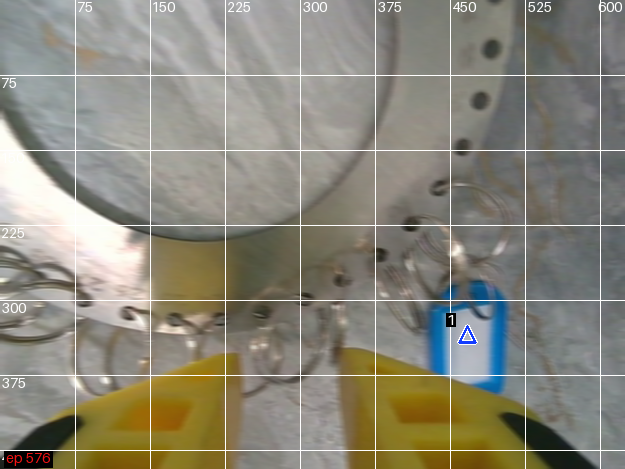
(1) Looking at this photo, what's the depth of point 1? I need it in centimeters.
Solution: 12.4 centimeters
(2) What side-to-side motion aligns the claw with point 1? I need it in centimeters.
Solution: 5.3 centimeters right
